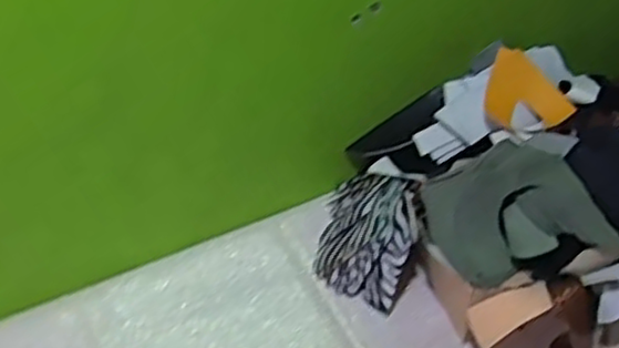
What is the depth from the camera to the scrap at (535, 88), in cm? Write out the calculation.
Edges: (484, 108), (576, 109)
True span across the line of sight ~ 11.2 cm
Span in pixels = sqrt((576 - 484)**2 + (109 - 108)**2) = 92 px
Focal length ~ 780 px
Depth = focal length * true span / span in pixels = 780 * 11.2 / 92 = 95.0 cm
